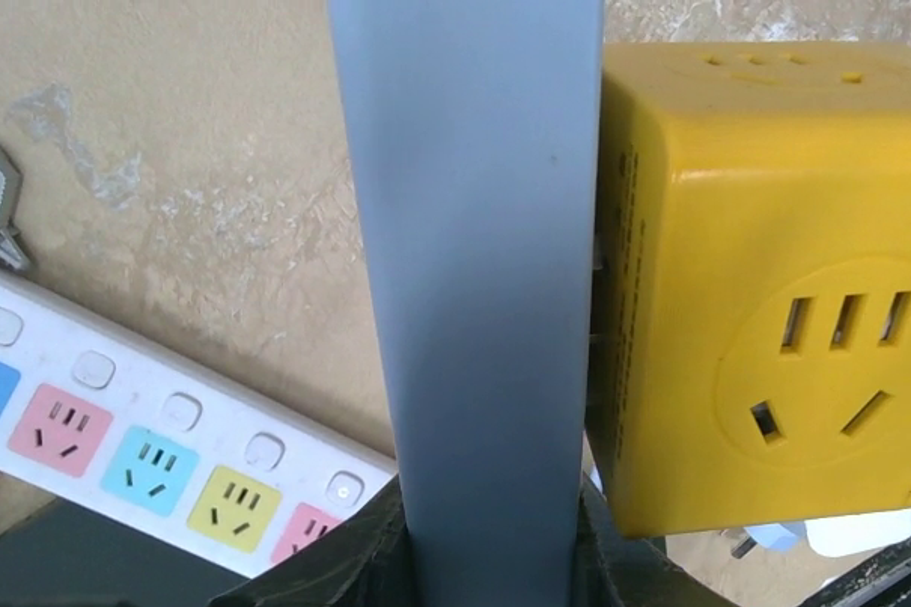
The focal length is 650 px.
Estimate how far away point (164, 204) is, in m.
0.290
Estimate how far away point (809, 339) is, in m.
0.074
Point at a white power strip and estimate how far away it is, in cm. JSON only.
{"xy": [27, 384], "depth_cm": 28.8}
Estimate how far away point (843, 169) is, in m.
0.063
